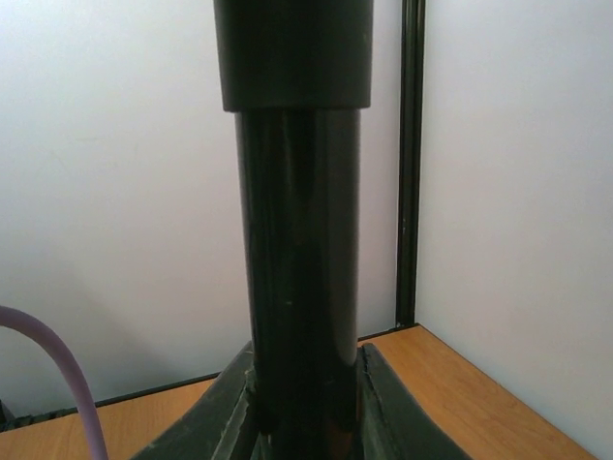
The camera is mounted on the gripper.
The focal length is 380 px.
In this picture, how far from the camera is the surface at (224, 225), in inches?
Maybe 25.3 inches.
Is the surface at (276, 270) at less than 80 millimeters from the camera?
yes
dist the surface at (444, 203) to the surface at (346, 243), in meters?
roughly 0.649 meters
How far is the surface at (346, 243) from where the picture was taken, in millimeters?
Somewhere near 63 millimeters.
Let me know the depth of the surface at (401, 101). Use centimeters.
69.7 centimeters or so.
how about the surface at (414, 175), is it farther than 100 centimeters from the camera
no
